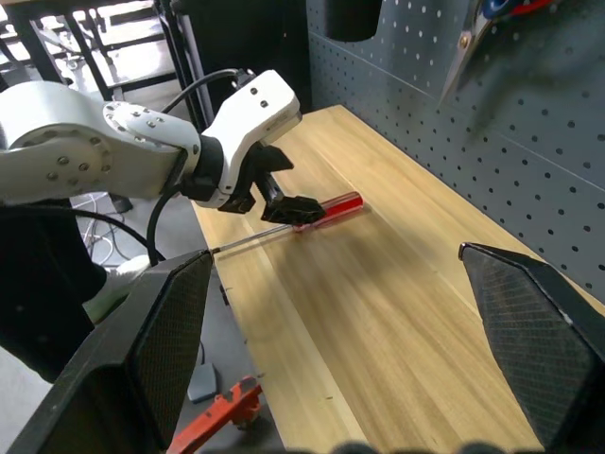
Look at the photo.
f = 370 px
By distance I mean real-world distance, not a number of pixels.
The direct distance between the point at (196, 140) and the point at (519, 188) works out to 11.6 in.
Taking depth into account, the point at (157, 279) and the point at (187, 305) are 0.4 in apart.
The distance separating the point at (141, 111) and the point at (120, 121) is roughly 0.9 in.
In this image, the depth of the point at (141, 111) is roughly 10.2 in.
